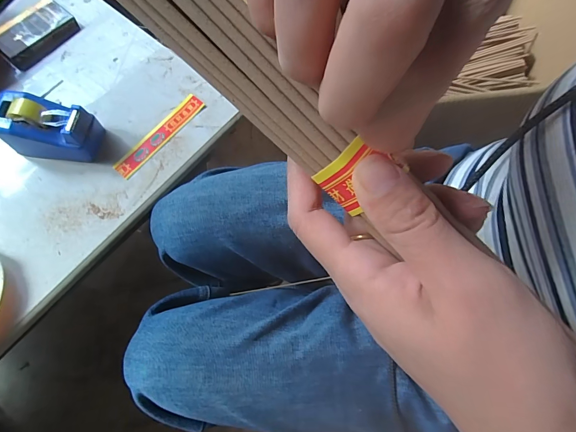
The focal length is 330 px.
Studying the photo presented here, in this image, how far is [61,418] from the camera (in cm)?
61.3

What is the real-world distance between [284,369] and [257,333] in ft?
0.133

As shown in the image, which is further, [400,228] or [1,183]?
[1,183]

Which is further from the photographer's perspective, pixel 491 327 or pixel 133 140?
pixel 133 140

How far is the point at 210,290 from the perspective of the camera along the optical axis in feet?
1.282

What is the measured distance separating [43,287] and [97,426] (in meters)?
0.481

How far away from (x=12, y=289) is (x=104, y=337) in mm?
441

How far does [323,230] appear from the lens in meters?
0.142

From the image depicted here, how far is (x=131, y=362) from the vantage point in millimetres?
305

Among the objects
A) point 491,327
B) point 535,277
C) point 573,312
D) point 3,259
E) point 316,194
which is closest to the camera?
point 491,327

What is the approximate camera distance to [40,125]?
0.327m

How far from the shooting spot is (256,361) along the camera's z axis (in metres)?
0.310

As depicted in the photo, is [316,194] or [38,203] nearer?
[316,194]

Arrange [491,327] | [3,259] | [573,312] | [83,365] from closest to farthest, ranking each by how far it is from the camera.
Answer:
[491,327]
[573,312]
[3,259]
[83,365]

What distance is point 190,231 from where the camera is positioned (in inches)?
13.42

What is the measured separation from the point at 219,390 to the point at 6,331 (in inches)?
8.89

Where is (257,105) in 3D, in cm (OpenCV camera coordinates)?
(-1.3, -4.3, 12.7)

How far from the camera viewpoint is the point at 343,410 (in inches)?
12.43

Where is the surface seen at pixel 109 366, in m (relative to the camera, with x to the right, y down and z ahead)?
(-0.393, 0.329, 0.679)

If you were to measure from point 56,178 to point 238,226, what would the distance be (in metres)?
0.222

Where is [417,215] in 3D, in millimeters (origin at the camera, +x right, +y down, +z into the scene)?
(44, 0, 121)

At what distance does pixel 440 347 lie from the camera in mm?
113

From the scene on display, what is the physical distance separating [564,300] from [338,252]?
0.488 feet
